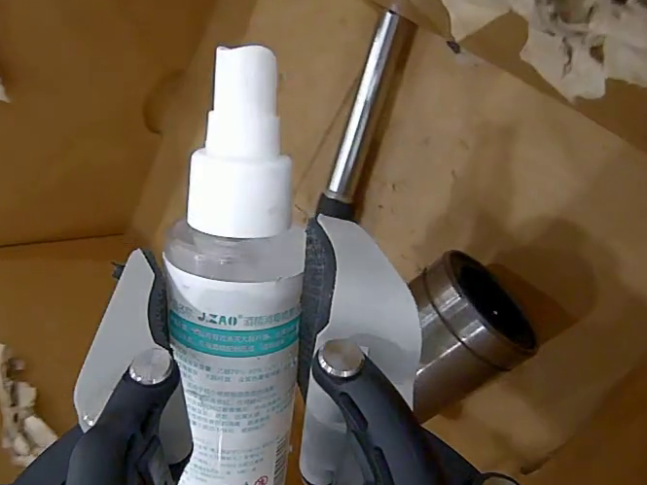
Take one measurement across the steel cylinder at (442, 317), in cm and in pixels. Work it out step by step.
True size ≈ 4.9 cm
Endpoints: (418, 275), (483, 385)
Size in pixels = sqrt((483 - 418)^2 + (385 - 275)^2) = 128 px
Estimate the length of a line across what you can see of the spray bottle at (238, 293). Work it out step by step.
True size ≈ 3.1 cm
Endpoints: (169, 293), (300, 293)
Size in pixels = 300 - 169 = 131 px
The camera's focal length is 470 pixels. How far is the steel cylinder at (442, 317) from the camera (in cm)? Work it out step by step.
Depth = focal length * true size / size in pixels = 470 * 4.9 / 128 = 18.0 cm
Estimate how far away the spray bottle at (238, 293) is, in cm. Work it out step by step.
Depth = focal length * true size / size in pixels = 470 * 3.1 / 131 = 11.1 cm
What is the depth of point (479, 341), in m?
0.168
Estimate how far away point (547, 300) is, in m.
0.198
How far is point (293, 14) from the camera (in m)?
0.257
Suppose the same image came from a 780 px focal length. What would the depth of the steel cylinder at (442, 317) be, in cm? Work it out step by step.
Depth = focal length * true size / size in pixels = 780 * 4.9 / 128 = 29.9 cm
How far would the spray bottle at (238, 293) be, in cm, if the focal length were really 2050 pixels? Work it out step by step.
Depth = focal length * true size / size in pixels = 2050 * 3.1 / 131 = 48.5 cm
